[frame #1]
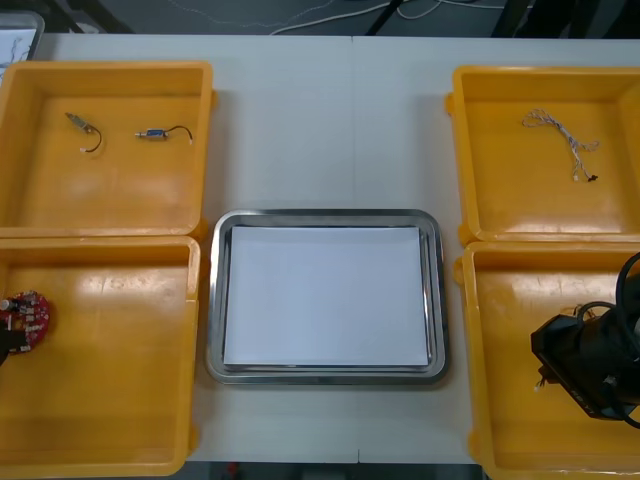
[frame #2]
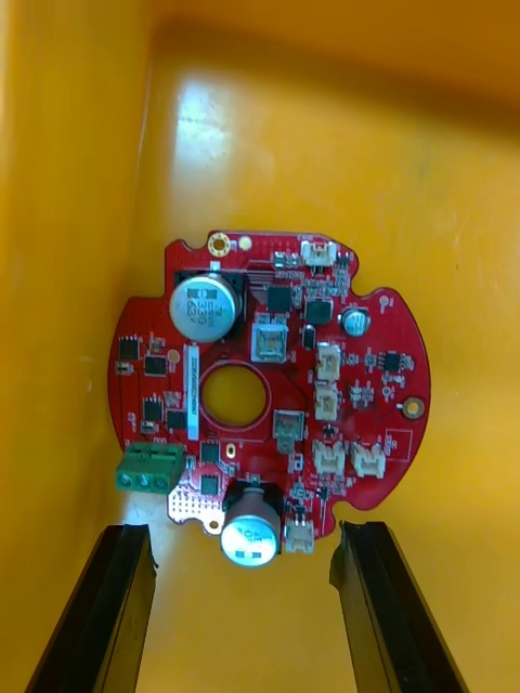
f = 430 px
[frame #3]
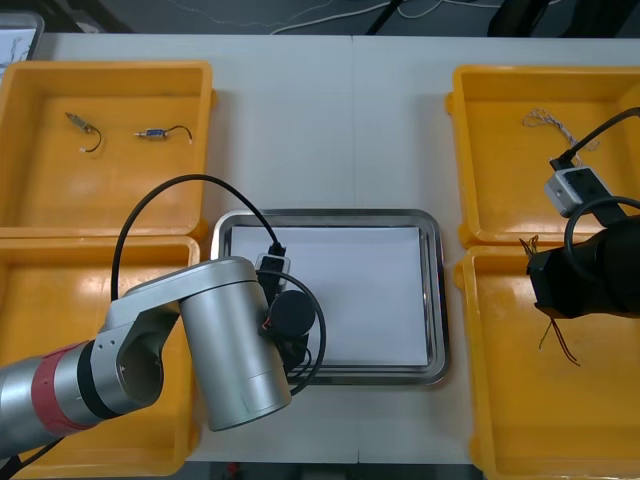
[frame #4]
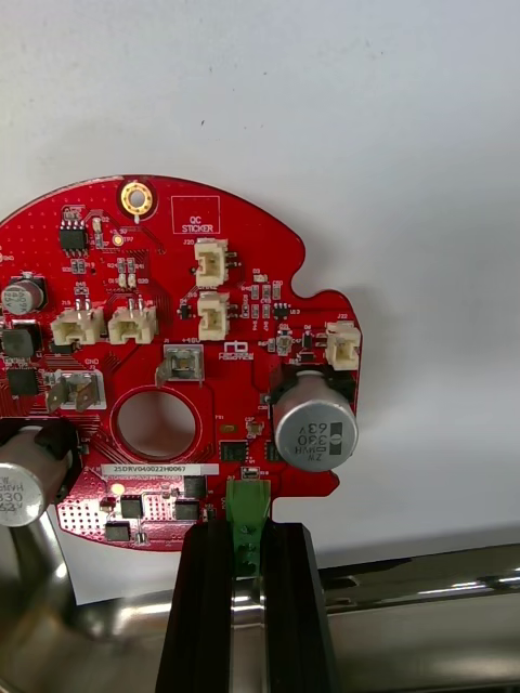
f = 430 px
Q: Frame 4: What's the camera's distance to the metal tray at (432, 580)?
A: The camera is separated from the metal tray at (432, 580) by 5.0 in.
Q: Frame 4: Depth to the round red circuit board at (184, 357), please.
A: The distance between the camera and the round red circuit board at (184, 357) comes out to 3.8 in.
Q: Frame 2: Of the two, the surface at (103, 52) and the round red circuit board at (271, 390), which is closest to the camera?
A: Depth-wise, of the surface at (103, 52) and the round red circuit board at (271, 390), the nearer is the surface at (103, 52).
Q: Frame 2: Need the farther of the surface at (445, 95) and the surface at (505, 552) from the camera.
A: Between the surface at (445, 95) and the surface at (505, 552), the one lying at greater depth is the surface at (505, 552).
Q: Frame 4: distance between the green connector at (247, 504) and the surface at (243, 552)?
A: A string stretched from the green connector at (247, 504) to the surface at (243, 552) would measure 0.4 in.
